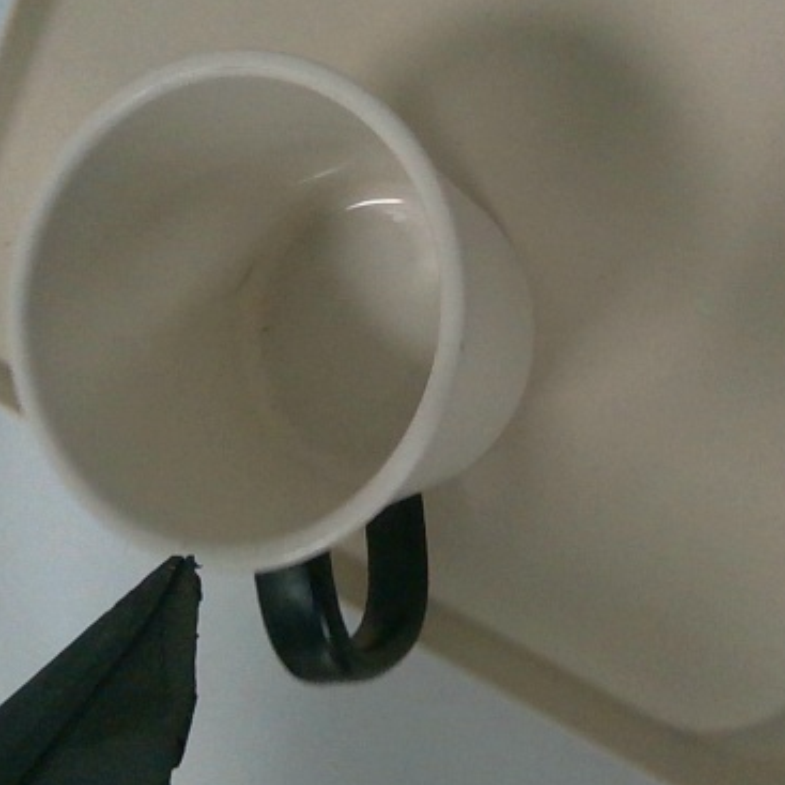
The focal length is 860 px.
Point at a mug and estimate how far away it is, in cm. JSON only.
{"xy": [272, 321], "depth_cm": 25.1}
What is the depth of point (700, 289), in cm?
21.2
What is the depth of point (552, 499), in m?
0.222
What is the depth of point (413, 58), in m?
0.240
